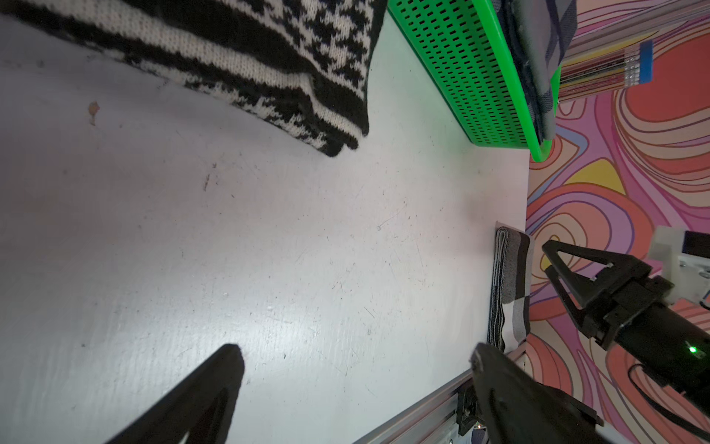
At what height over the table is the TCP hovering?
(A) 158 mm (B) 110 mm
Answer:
(B)
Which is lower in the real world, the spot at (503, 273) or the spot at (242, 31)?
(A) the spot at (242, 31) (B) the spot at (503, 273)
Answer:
(B)
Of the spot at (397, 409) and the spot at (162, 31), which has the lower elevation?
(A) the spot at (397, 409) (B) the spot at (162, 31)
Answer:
(A)
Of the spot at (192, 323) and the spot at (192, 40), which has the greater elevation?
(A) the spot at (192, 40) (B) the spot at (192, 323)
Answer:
(A)
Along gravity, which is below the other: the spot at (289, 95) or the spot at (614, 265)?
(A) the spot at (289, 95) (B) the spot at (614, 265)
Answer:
(A)
